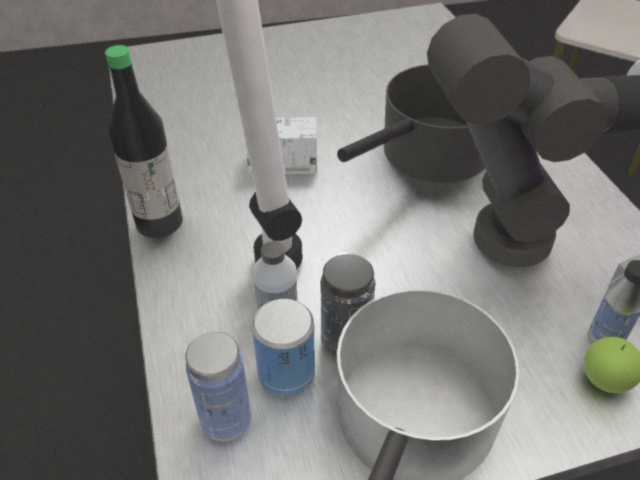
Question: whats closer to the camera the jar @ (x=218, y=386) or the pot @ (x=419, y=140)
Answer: jar

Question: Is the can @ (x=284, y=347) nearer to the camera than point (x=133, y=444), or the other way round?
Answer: can @ (x=284, y=347)

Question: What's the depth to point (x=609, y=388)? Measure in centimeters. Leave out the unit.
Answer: 79.2

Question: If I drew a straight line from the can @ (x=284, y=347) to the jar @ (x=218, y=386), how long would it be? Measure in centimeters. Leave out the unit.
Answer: 9.2

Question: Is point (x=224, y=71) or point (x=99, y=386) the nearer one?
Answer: point (x=224, y=71)

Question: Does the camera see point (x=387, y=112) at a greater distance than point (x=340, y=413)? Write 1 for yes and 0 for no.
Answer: 1

